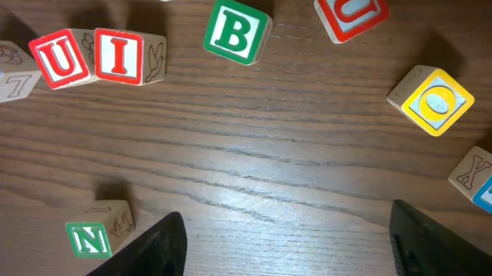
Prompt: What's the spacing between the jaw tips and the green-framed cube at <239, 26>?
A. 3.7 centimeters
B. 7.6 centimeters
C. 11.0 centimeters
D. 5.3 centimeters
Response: C.

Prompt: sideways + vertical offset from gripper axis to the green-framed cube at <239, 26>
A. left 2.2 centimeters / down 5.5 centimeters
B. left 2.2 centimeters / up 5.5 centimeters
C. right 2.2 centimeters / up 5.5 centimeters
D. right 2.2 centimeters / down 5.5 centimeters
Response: B.

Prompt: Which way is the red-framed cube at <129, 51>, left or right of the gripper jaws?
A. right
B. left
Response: B.

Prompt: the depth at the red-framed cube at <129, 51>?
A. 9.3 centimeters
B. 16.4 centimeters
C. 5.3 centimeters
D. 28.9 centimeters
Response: B.

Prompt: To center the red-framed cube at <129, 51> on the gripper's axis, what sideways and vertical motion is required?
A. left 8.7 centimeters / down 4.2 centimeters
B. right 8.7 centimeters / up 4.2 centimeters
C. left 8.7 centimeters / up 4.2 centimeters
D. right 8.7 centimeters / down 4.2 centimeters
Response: C.

